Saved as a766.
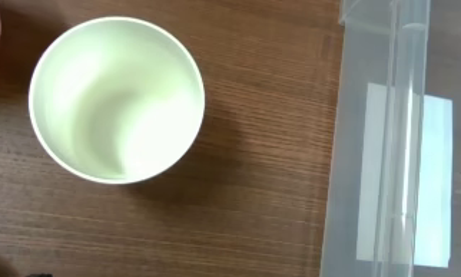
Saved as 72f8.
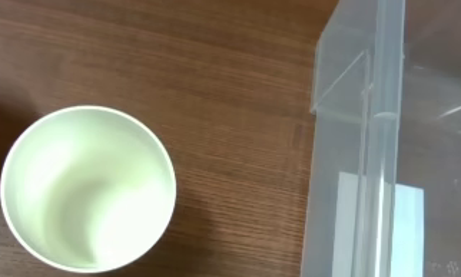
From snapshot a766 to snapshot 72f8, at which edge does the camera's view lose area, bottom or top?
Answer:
bottom
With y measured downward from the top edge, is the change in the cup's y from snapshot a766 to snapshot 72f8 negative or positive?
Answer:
positive
